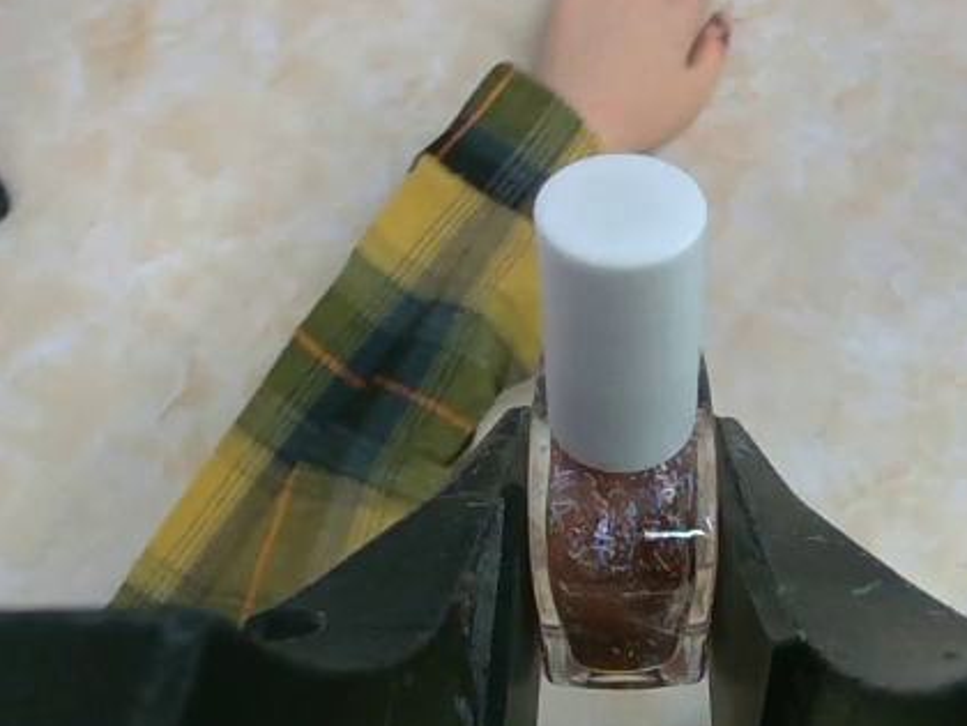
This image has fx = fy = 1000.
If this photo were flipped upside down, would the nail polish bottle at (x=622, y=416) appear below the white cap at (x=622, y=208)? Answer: No
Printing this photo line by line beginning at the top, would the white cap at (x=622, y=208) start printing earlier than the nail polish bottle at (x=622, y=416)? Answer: Yes
